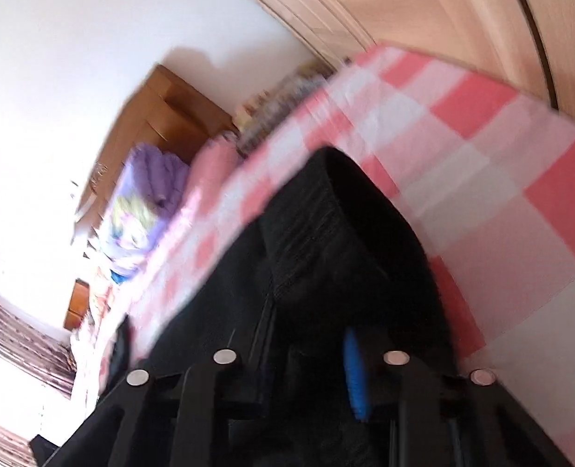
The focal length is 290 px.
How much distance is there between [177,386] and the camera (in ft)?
0.228

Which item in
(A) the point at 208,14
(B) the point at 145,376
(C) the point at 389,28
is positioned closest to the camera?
(B) the point at 145,376

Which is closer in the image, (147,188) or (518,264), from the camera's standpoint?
(518,264)

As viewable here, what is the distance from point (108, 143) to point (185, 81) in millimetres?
657

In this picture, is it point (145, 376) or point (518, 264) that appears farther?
point (518, 264)

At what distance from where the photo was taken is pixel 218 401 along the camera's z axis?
0.063 metres

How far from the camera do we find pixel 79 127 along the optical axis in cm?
150.8

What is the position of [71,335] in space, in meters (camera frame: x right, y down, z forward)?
(-3.061, 1.411, 2.988)

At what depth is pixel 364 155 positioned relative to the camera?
228 millimetres

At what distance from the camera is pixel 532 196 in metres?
0.108

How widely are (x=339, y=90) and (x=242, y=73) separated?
54.86 inches

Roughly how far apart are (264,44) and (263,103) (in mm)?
357

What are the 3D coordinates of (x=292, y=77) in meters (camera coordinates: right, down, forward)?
(0.017, -0.863, 1.420)

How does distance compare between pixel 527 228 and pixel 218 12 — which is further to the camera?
pixel 218 12

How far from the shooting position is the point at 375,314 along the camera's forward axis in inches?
4.46

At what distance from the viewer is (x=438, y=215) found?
151 mm

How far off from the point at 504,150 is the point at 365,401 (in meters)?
0.161

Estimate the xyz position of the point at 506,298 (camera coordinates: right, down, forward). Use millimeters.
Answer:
(100, 30, 101)

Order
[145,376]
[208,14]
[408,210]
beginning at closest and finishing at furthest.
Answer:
[145,376], [408,210], [208,14]

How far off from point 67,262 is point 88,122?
159.0 centimetres

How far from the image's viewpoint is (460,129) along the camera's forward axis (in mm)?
164

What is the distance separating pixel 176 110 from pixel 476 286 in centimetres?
168.6

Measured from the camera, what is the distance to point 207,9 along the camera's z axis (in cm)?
118.0
